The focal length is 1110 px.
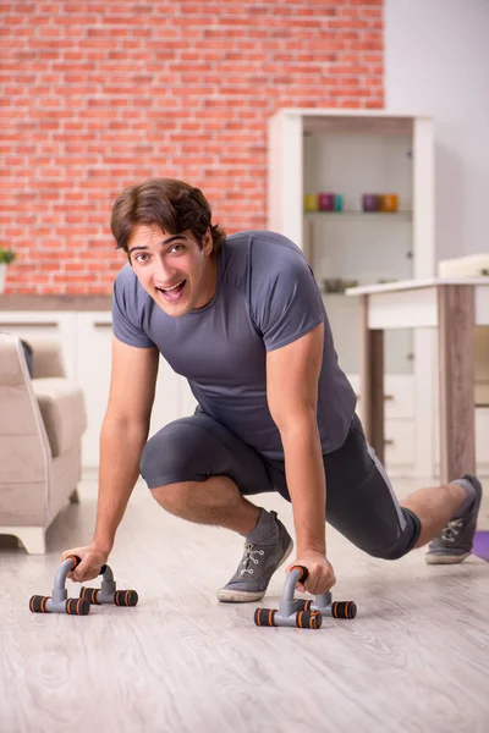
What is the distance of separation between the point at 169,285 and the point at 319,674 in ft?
2.58

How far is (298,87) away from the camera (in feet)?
19.4

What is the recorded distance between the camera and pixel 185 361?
7.65ft

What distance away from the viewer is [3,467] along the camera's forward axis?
10.5 feet

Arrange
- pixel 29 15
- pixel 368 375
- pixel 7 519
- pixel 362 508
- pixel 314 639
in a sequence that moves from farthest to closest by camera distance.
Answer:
pixel 29 15 → pixel 368 375 → pixel 7 519 → pixel 362 508 → pixel 314 639

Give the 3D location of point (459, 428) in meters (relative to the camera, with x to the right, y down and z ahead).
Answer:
(0.63, 0.18, 3.28)

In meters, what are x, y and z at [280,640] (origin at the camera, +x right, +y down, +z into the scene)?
(0.07, 0.52, 2.11)

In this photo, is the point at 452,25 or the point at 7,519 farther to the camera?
the point at 452,25

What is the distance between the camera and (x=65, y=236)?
5.85m

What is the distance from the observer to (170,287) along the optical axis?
2166mm

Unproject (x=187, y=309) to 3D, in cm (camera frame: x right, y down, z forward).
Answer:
(-11, -11, 219)

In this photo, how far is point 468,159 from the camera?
595 centimetres

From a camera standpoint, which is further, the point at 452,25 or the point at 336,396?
the point at 452,25

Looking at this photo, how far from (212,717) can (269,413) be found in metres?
0.89

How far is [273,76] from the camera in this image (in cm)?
591

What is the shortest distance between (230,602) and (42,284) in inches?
143

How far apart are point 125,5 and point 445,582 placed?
4.11 m

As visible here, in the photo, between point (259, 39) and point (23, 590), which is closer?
point (23, 590)

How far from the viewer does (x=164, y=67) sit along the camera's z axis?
5.88m

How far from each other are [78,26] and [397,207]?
6.31 ft

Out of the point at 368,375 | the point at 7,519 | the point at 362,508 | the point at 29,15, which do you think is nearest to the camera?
the point at 362,508

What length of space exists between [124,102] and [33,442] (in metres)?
3.10

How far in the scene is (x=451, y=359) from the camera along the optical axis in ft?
10.8
